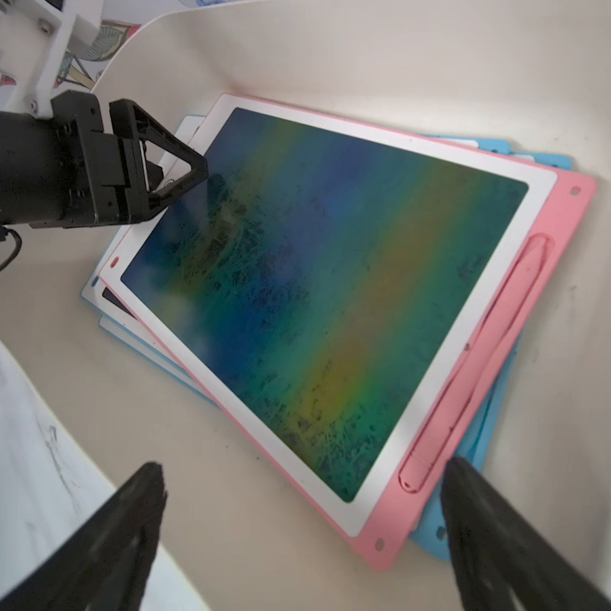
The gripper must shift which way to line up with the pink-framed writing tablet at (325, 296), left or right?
right

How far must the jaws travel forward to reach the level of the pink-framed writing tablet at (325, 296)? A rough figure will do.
100 millimetres

